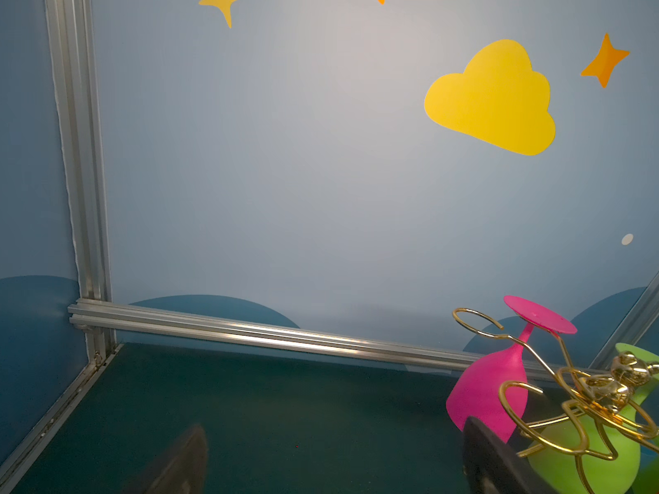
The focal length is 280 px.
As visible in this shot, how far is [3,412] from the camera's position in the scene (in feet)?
1.09

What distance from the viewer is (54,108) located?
0.39 metres

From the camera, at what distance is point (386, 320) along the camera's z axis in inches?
23.31

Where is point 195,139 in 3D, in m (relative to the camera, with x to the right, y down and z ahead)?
(-0.201, -0.147, 0.435)

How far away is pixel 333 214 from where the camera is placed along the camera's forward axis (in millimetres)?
498

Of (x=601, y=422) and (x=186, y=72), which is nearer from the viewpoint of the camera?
(x=601, y=422)

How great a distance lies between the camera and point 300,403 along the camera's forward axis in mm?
480

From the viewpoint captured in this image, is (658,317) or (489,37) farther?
(658,317)

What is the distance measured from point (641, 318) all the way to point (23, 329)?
3.986 feet

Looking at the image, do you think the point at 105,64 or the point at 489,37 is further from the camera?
the point at 489,37

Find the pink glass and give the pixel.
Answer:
(486, 389)

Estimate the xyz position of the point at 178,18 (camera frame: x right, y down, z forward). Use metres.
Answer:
(-0.195, -0.273, 0.391)

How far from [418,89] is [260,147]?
0.847 ft

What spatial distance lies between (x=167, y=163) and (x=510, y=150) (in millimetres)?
569

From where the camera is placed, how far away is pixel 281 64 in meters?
0.42

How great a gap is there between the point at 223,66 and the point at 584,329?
94.0 cm

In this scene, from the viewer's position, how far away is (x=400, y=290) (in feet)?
1.87

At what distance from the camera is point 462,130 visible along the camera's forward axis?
1.568 ft
